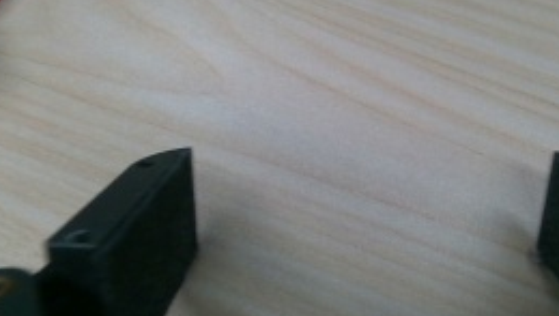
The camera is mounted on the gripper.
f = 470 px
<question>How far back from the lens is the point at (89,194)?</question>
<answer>Roughly 0.114 m from the viewpoint.</answer>
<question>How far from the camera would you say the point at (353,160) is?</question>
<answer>Maybe 0.113 m.</answer>
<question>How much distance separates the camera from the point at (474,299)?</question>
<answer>About 0.095 m from the camera.</answer>
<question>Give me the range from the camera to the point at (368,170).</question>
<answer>Maybe 0.111 m.</answer>
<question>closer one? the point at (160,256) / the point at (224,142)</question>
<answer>Closer: the point at (160,256)</answer>
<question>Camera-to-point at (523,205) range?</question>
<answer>The point at (523,205) sits about 0.104 m away.</answer>
